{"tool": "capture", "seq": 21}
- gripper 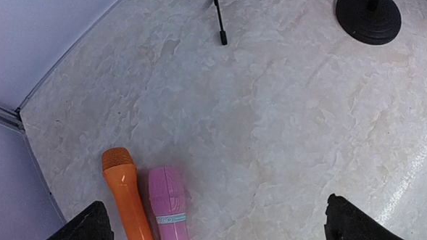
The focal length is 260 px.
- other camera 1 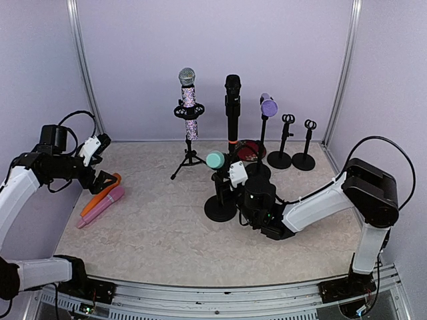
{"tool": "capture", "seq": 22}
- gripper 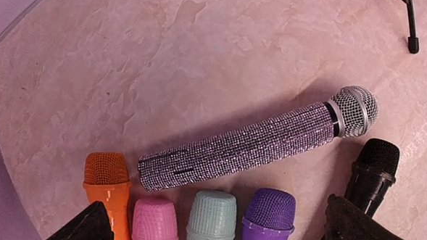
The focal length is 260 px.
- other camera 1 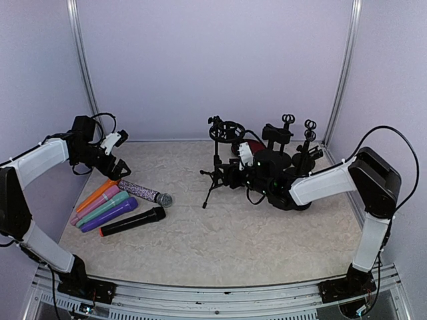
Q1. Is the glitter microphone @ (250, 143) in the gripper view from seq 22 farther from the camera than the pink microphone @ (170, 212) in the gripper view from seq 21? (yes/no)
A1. No

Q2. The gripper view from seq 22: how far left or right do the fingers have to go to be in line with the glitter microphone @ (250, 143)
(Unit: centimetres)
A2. Right 3.0 cm

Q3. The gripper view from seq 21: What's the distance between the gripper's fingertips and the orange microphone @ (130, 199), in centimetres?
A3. Around 24.6 cm

